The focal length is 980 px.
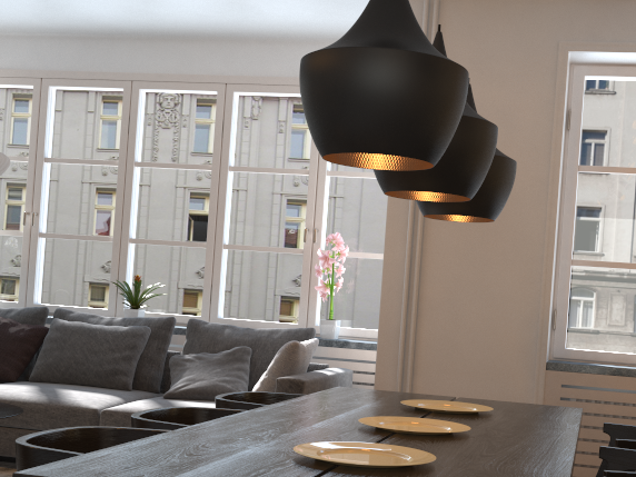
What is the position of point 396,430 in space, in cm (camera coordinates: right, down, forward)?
(24, 58, 294)

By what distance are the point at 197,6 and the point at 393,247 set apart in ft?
6.53

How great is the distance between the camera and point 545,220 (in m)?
5.24

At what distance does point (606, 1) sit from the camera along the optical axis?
524cm

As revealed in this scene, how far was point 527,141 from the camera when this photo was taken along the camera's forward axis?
530cm

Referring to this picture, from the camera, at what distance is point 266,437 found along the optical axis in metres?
2.69

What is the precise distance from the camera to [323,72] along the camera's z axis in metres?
2.28

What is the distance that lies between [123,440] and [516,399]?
2937 millimetres

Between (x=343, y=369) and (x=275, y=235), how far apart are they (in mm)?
57473

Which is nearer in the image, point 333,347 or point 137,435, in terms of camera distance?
point 137,435

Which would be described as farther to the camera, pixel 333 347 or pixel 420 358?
pixel 333 347

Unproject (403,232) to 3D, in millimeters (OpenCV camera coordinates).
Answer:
(474, -30, 5459)

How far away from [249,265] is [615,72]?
58.5 metres

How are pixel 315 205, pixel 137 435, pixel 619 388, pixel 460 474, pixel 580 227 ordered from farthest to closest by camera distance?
pixel 580 227, pixel 315 205, pixel 619 388, pixel 137 435, pixel 460 474

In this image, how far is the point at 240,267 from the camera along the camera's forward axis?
209 ft

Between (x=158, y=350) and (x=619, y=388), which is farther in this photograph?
(x=158, y=350)

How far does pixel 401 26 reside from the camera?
7.67 ft

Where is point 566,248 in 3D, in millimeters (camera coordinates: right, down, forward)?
(1393, 54, 5426)

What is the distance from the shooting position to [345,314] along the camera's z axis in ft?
200

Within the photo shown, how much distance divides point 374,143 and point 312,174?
4.37 m

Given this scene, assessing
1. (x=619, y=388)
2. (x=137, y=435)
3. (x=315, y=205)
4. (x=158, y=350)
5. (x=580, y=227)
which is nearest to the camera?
(x=137, y=435)

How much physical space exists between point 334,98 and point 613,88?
5608 centimetres

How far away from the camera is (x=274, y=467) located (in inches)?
87.7
